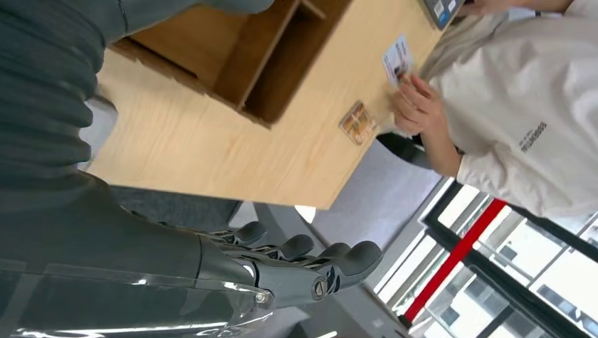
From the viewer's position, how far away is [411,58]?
0.542 meters

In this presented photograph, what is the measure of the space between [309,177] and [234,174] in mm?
158

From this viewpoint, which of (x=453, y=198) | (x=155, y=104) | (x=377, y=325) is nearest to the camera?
(x=155, y=104)

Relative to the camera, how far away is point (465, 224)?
344.5 centimetres

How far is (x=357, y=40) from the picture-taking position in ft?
1.459

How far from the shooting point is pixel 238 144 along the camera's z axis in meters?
0.428

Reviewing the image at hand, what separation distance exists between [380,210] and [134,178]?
2.649 metres

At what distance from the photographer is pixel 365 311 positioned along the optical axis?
46.70 inches

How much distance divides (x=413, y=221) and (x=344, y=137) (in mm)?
3134

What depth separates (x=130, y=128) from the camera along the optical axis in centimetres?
32.9

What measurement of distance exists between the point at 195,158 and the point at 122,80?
0.130m

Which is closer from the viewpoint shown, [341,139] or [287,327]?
[341,139]

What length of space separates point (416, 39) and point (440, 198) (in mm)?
3119

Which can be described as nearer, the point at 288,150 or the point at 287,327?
the point at 288,150

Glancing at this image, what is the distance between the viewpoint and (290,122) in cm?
46.2

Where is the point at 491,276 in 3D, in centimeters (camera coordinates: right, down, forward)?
(178.2, 99.6, 280.6)

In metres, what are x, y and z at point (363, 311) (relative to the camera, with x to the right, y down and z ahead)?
(0.250, 0.553, 1.178)

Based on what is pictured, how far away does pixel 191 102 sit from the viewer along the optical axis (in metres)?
0.354

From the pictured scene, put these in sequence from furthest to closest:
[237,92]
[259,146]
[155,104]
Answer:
[259,146] > [155,104] > [237,92]

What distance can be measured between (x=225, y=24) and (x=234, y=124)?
16.1 centimetres

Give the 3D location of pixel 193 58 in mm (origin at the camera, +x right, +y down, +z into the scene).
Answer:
(-92, -96, 267)

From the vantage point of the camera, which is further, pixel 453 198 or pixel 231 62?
pixel 453 198

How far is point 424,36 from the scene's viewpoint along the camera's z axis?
1.734ft
